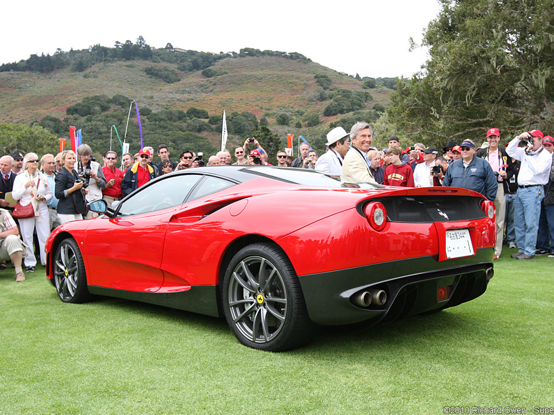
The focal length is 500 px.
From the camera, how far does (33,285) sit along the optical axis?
6584mm

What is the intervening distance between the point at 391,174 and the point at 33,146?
2475 inches

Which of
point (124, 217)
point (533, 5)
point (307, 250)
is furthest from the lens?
point (533, 5)

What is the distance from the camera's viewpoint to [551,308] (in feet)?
15.3

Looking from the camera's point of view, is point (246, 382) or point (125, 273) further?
point (125, 273)

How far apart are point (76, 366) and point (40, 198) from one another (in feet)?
18.4

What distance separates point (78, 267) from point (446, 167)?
702 cm

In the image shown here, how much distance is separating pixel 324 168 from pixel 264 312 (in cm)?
274

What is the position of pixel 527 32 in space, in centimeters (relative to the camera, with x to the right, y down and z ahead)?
(878, -614, 1752)

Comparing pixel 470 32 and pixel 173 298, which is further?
pixel 470 32

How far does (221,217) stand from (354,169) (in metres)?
1.69

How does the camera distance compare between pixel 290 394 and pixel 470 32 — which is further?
pixel 470 32

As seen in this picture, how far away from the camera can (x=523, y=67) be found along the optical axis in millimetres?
17692

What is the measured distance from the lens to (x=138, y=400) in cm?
264

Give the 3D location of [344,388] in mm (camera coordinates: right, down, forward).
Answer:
(372, 998, 2757)

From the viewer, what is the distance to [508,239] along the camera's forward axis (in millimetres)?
9908

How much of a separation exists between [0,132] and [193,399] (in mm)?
68826

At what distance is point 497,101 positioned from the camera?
62.5 ft

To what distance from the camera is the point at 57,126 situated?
261 ft

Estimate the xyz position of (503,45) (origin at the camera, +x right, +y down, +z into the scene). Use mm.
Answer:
(8233, -5871, 18147)

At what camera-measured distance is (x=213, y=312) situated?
12.5 feet

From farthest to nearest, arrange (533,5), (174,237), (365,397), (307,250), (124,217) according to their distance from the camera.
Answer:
1. (533,5)
2. (124,217)
3. (174,237)
4. (307,250)
5. (365,397)

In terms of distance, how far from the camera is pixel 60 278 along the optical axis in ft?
18.0
